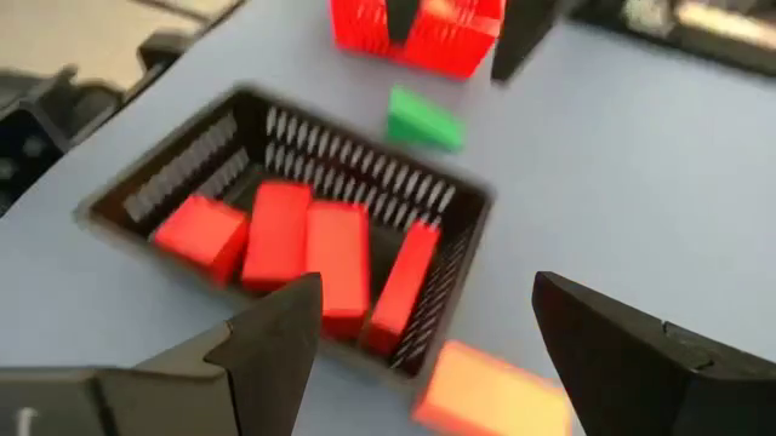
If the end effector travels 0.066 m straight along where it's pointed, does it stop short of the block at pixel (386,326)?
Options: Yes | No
No
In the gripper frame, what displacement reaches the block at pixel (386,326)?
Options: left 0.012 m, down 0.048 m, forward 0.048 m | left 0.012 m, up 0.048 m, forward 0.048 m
left 0.012 m, down 0.048 m, forward 0.048 m
